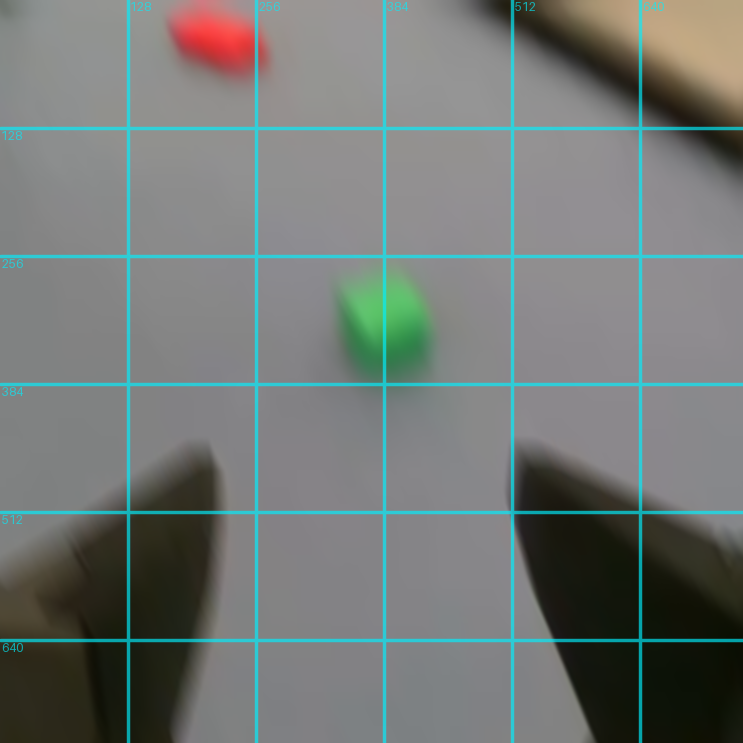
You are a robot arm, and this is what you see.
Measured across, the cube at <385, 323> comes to 1.6in.
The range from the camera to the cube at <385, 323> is 11.4in.
